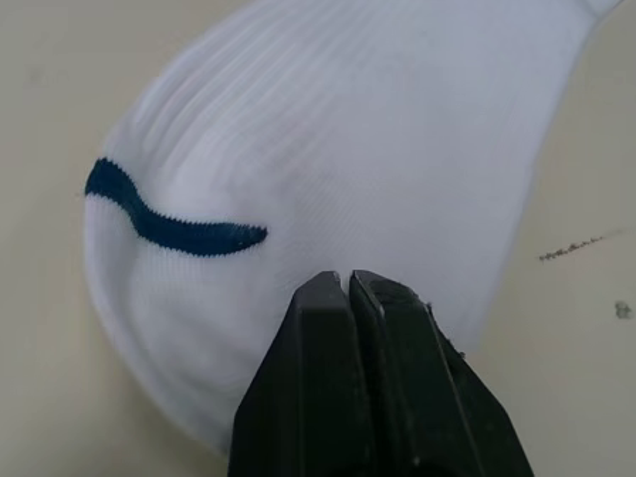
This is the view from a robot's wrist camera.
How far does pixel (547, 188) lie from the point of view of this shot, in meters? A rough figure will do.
0.13 m
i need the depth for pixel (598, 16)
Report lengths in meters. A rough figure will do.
0.16 m
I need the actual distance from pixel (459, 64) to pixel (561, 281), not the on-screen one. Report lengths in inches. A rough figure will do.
2 in
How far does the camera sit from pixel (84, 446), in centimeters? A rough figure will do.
9 cm
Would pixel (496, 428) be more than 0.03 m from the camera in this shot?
yep
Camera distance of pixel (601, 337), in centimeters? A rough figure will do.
11 cm
